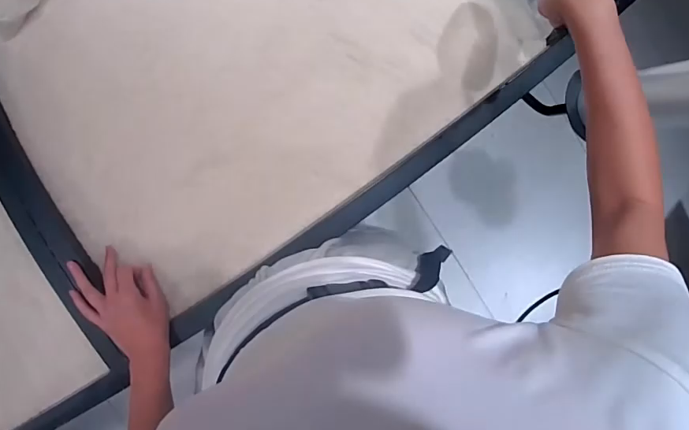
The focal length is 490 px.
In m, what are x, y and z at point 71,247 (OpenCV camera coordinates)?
(-0.364, 0.051, 0.582)

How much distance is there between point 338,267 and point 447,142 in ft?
0.808

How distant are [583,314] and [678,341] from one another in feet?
0.206

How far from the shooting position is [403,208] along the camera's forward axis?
1.499 meters

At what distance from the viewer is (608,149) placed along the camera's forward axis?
14.92 inches

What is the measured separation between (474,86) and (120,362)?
65.7cm

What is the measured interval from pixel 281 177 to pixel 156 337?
275mm

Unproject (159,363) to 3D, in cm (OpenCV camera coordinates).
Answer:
(-22.3, 19.0, 55.4)

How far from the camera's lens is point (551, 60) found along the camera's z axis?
63.7 cm

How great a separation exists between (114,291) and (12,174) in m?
0.230

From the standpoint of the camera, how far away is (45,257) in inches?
22.49

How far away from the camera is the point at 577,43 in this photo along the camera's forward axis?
390 mm

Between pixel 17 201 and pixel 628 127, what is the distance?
2.397 ft

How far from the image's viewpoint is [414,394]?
22.2cm

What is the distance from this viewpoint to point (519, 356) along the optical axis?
0.227 m

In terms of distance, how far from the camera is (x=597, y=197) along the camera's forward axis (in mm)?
406

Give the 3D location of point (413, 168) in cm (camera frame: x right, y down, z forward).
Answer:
(8.9, -5.9, 62.5)

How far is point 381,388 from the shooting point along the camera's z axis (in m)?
0.231
